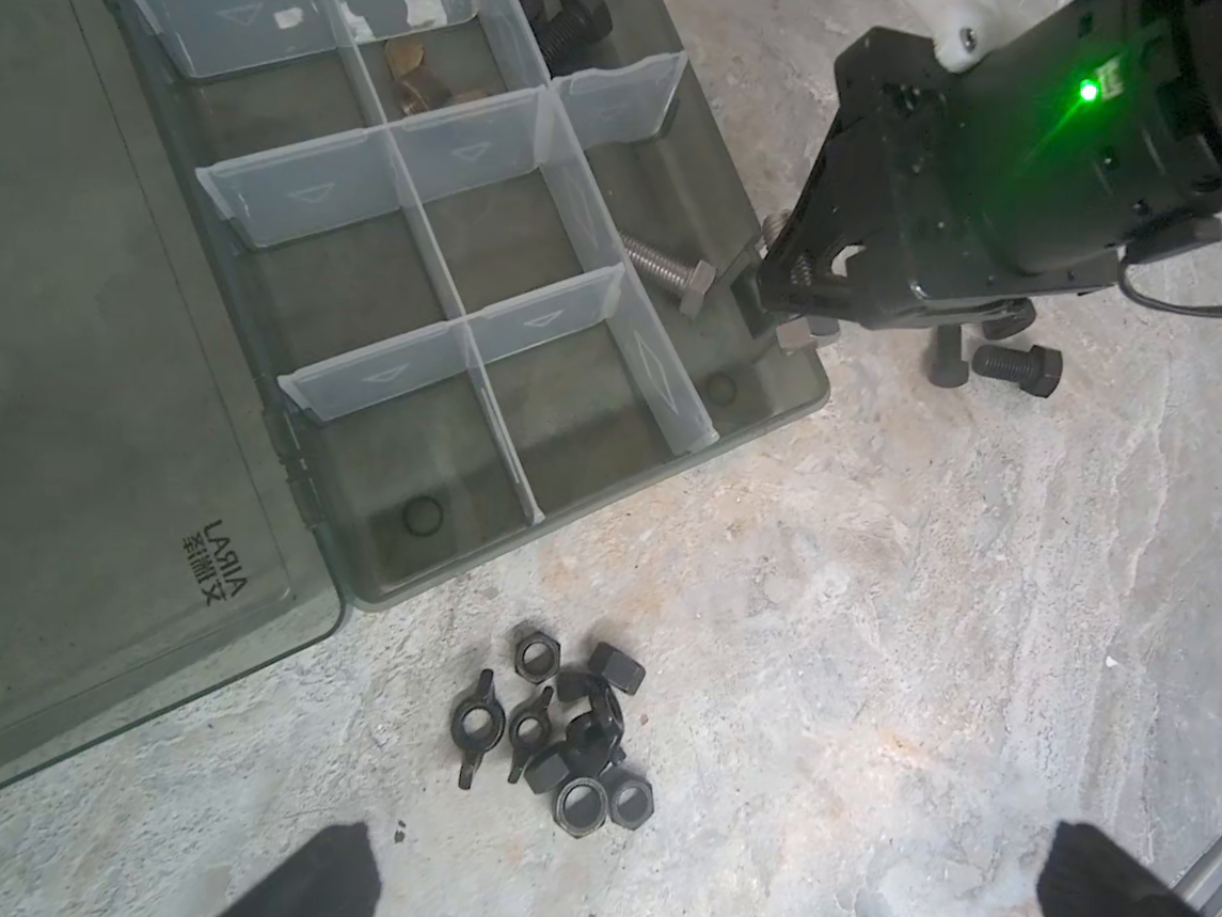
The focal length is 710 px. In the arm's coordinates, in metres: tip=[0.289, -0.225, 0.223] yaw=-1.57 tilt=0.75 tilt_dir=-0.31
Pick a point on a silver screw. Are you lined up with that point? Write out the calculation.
Silver screw: at (669, 264)
Where the gripper would land, going straight down: (558, 705)
Gap right in the image ≈ 0.042 m
Gap up in the image ≈ 0.183 m
Image right, in the arm's axes = (cos(yaw), sin(yaw)) = (cos(-1.57), sin(-1.57)) = (0.001, -1.000)
Image up, in the arm's axes = (-sin(yaw), cos(yaw)) = (1.000, 0.001)
Move = gap right * image right + gap up * image up = 0.042 * (0.001, -1.000) + 0.183 * (1.000, 0.001) = (0.183, -0.042) m
New position = tip + move = (0.289, -0.225) + (0.183, -0.042) = (0.472, -0.267) m
Distance to move = sqrt(0.183^2 + (-0.042)^2) = 0.188 m
Lined up (within 0.02 m)? 0.188 >= 0.02, so no
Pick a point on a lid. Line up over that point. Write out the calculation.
Lid: at (21, 549)
Where the gripper would land, going straight down: (558, 705)
Gap right in the image ≈ -0.188 m
Gap up in the image ≈ 0.054 m
Image right, in the arm's axes = (cos(yaw), sin(yaw)) = (cos(-1.57), sin(-1.57)) = (0.001, -1.000)
Image up, in the arm's axes = (-sin(yaw), cos(yaw)) = (1.000, 0.001)
Move = gap right * image right + gap up * image up = -0.188 * (0.001, -1.000) + 0.054 * (1.000, 0.001) = (0.054, 0.188) m
New position = tip + move = (0.289, -0.225) + (0.054, 0.188) = (0.343, -0.037) m
Distance to move = sqrt(0.054^2 + 0.188^2) = 0.196 m
Lined up already (within 0.02 m)? 0.196 >= 0.02, so no
